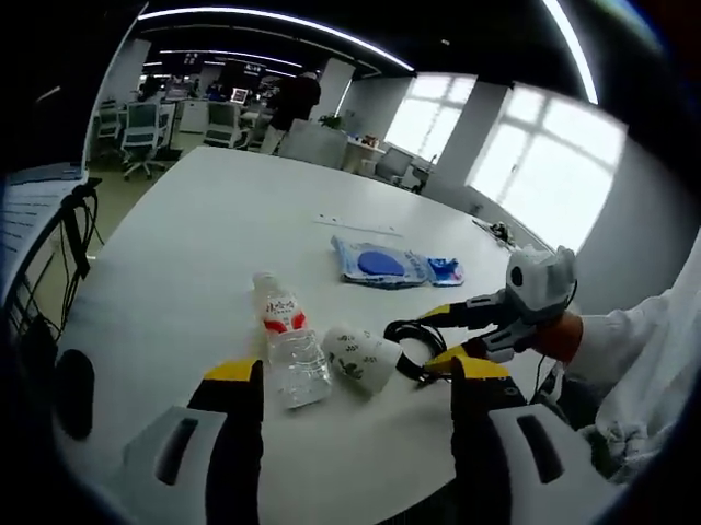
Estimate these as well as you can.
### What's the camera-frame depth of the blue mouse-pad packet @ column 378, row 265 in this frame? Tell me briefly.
About 18.6 inches.

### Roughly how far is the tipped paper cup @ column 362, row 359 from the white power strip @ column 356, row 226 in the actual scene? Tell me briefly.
Around 17.1 inches.

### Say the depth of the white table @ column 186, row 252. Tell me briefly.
About 11.9 inches from the camera.

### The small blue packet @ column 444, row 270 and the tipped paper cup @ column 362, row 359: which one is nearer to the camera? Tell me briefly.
Looks like the tipped paper cup.

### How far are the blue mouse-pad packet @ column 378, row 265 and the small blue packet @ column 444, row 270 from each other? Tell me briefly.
That's roughly 8.1 inches.

